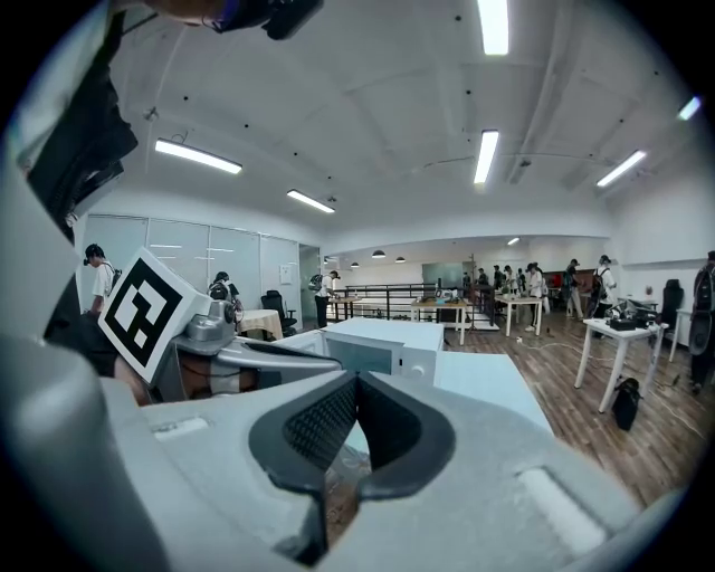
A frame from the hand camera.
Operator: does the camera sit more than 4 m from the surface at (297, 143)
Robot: no
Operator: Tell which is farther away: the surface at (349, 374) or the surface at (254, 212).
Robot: the surface at (254, 212)
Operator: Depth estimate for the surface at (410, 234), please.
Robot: 3.89 m
